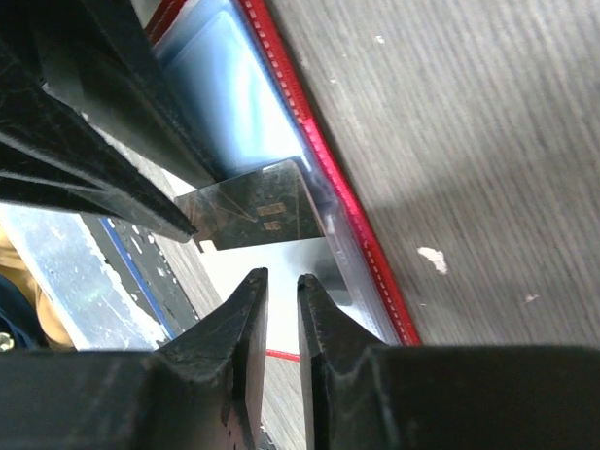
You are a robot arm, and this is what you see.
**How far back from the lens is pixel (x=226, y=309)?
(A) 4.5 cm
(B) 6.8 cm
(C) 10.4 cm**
(C)

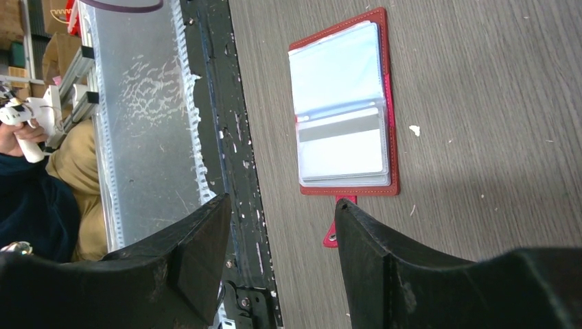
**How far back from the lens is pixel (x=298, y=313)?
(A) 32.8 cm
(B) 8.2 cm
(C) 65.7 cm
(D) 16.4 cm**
(A)

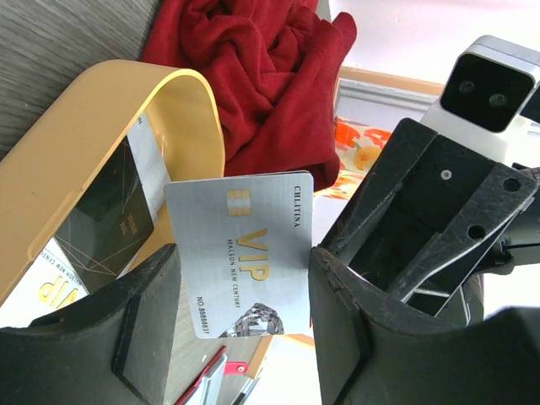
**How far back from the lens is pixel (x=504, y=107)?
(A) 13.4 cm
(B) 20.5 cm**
(B)

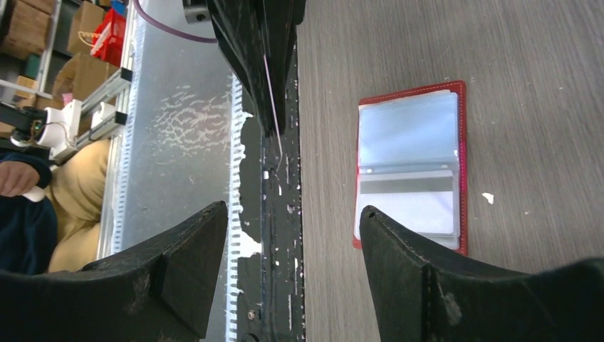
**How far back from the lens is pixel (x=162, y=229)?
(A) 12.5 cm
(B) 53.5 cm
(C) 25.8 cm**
(B)

